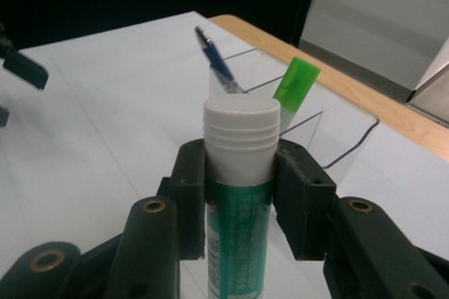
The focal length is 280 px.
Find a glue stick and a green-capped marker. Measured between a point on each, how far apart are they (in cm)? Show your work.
Glue stick: pixel (239, 204), depth ≈ 9.2 cm
Green-capped marker: pixel (292, 88), depth ≈ 22.4 cm
Difference in the image plane ≈ 8.7 cm
Depth difference = 22.4 − 9.2 = 13.2 cm
Distance = √(difference in the image plane² + depth difference²) = √(8.7² + 13.2²) = 15.8 cm
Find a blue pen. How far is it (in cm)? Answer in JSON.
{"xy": [217, 61], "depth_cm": 22.6}
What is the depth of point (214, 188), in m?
0.094
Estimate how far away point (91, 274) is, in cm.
6.3
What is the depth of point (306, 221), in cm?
7.4
